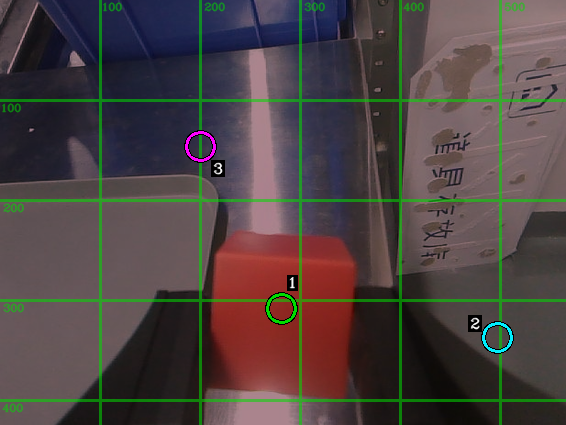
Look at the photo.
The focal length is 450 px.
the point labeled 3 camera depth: 424 millimetres
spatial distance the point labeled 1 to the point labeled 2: 1101 millimetres
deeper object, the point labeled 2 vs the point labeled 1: The point labeled 2
